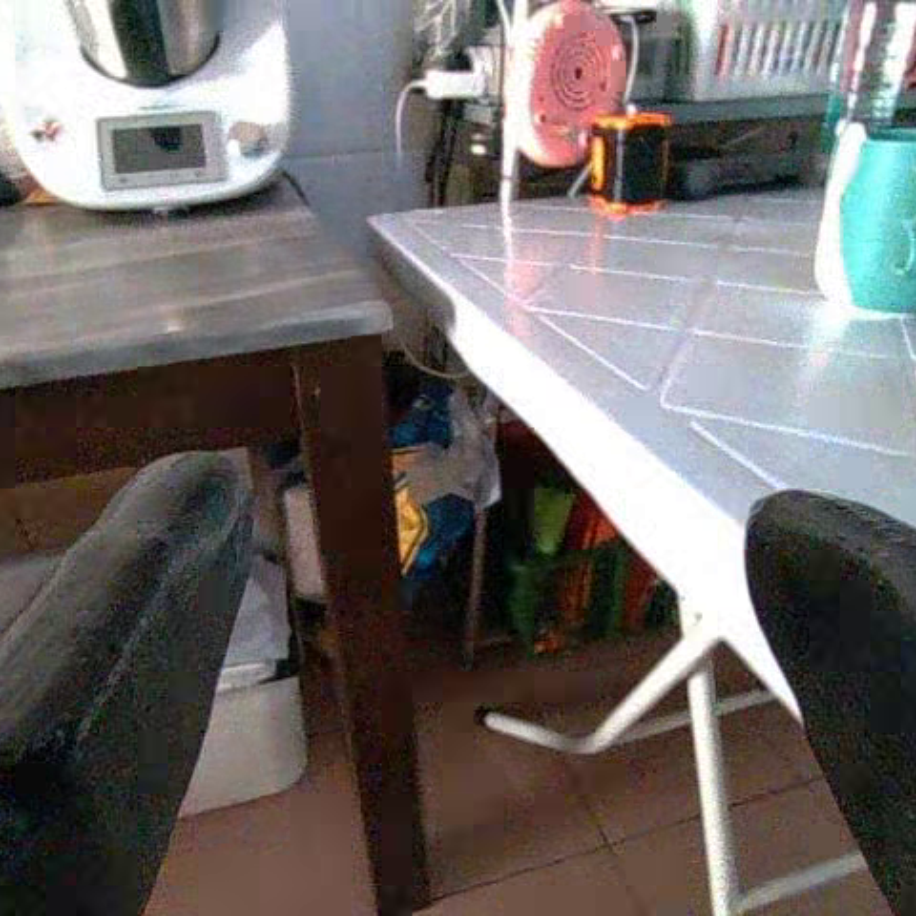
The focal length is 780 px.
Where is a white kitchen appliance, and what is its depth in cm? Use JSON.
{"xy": [140, 104], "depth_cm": 78.5}
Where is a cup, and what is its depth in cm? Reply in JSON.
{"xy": [907, 191], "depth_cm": 39.1}
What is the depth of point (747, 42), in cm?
83.0
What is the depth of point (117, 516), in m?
0.081
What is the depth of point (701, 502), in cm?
27.4
